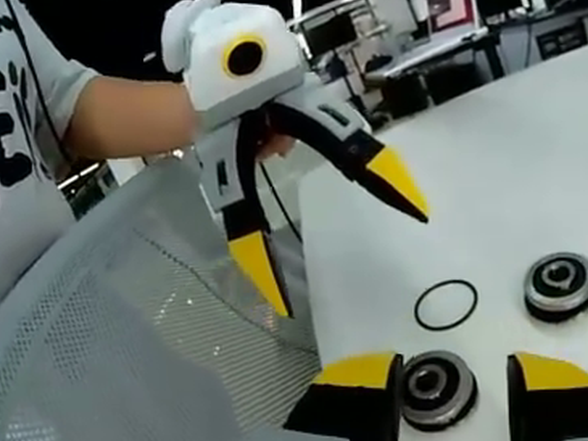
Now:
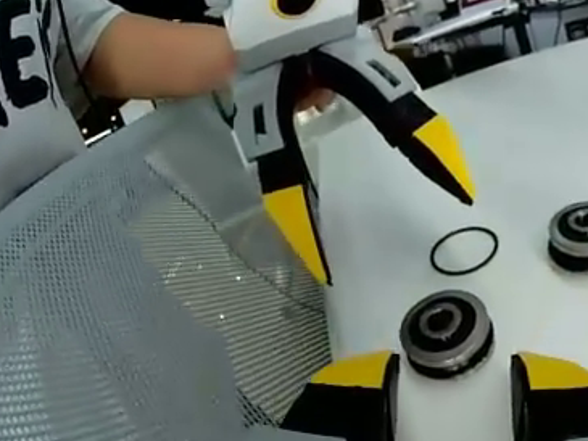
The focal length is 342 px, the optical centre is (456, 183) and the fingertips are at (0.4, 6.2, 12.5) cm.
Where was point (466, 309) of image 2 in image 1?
[450, 370]
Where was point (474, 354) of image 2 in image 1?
[462, 408]
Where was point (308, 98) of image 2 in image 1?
[269, 146]
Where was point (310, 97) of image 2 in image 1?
[271, 144]
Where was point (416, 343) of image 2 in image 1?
[407, 403]
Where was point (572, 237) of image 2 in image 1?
[546, 292]
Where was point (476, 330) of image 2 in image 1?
[460, 389]
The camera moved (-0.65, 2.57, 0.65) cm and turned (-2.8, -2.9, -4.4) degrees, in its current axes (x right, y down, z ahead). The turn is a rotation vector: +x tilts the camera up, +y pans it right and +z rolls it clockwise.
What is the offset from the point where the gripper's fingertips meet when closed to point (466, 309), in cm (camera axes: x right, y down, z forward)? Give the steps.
Match in image 1: (450, 370)
Lens distortion: too large to triangulate
Depth ≈ 14.3 cm
Right of the camera ≈ 0.5 cm
Down from the camera ≈ 5.5 cm
From the fingertips = (right, down, depth) - fingertips = (0.5, 5.5, 14.3) - (0.4, 6.2, 12.5) = (0.1, -0.7, 1.8) cm
Between the fingers? no
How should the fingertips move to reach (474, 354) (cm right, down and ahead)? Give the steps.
Match in image 1: (462, 408)
Lens distortion: too large to triangulate
Depth ≈ 12.9 cm
Right of the camera ≈ 0.8 cm
Down from the camera ≈ 7.1 cm
From the fingertips = (right, down, depth) - fingertips = (0.8, 7.1, 12.9) - (0.4, 6.2, 12.5) = (0.4, 0.9, 0.4) cm
Between the fingers? yes
